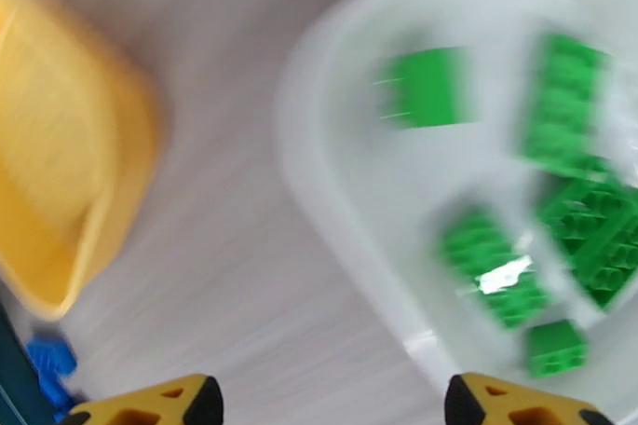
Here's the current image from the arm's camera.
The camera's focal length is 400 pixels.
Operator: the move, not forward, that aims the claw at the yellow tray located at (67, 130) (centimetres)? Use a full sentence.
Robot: For a straight-on approach to the yellow tray, shift the end effector 18.8 cm left and 3.1 cm up.
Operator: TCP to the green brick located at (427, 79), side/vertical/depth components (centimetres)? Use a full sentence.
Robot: Reaching the green brick located at (427, 79) means the fingers travel 3.4 cm right, 5.9 cm up and 10.5 cm forward.
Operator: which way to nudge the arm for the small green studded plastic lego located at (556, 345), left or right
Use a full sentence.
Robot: With the gripper as reference, the small green studded plastic lego located at (556, 345) sits to the right.
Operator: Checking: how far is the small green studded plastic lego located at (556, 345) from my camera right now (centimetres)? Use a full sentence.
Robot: The camera is separated from the small green studded plastic lego located at (556, 345) by 17.9 cm.
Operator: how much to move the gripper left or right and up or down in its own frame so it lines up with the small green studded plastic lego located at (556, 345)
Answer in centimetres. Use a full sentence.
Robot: The in-plane displacement from the gripper axis to the small green studded plastic lego located at (556, 345) amounts to 11.6 cm right and 6.6 cm down.
